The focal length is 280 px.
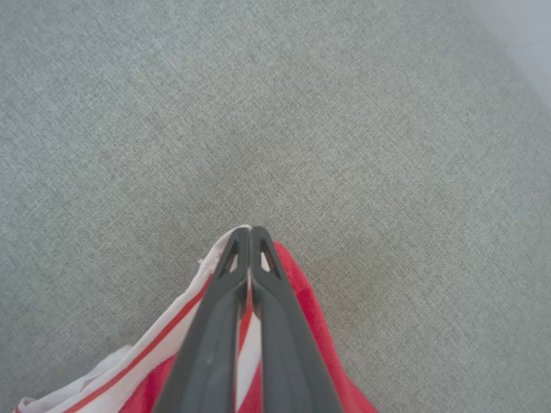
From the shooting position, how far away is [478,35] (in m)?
0.213

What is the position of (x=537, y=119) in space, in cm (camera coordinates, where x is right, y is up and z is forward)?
(19.4, 6.4, 21.5)

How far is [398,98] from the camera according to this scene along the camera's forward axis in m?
0.187

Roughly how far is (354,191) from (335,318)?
0.077m

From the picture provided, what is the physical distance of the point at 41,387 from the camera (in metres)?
0.146

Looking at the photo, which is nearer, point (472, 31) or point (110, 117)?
point (110, 117)

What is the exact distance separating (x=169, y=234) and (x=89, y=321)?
6.8cm

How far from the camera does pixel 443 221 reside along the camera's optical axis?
0.184 meters

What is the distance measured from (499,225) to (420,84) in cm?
10.8

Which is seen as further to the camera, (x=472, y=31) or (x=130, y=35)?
(x=472, y=31)

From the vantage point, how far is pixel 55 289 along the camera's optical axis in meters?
0.146

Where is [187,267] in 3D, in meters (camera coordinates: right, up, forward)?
(-0.049, -0.034, 0.154)

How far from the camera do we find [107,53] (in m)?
0.155

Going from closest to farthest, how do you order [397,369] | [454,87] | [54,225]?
1. [54,225]
2. [397,369]
3. [454,87]

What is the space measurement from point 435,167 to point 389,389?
143 mm

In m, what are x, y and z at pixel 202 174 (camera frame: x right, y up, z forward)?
(-0.041, 0.018, 0.158)

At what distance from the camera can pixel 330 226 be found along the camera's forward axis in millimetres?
169

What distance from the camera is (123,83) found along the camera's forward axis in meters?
0.155

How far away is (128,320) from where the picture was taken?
15.0cm

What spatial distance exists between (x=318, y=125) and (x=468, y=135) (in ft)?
0.351

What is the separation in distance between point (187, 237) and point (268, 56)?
0.116m

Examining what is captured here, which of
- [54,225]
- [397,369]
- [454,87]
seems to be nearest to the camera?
[54,225]

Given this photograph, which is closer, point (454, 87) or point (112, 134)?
point (112, 134)
